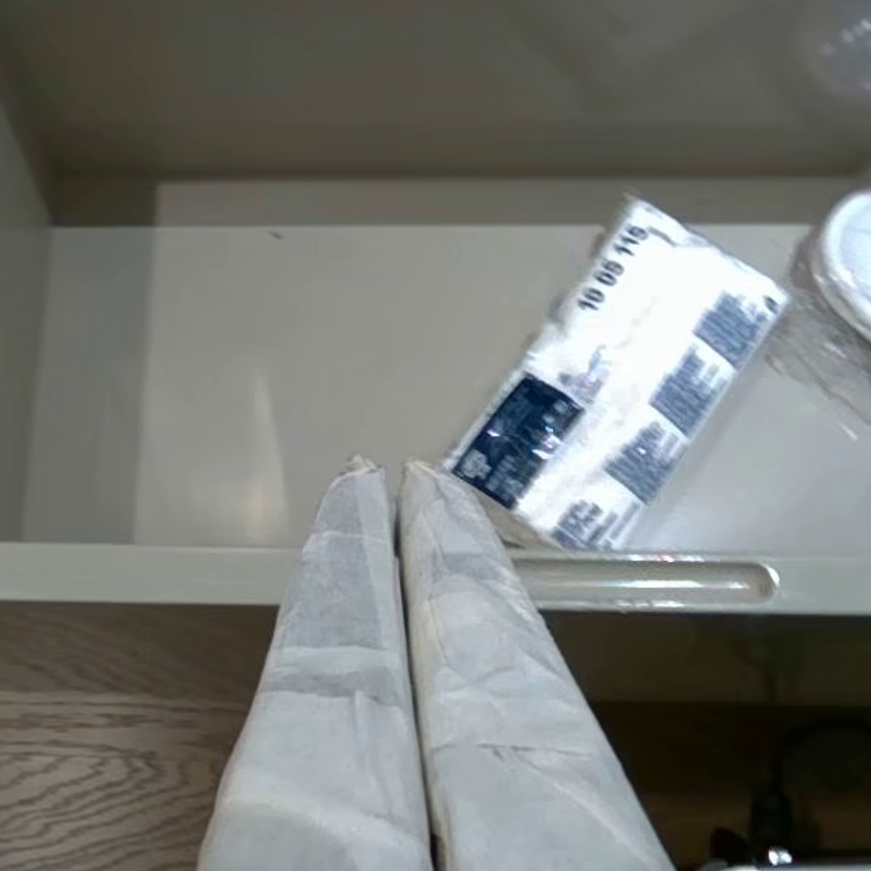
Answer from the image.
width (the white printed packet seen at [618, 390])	3.6 in.
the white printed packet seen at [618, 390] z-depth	19.0 in.
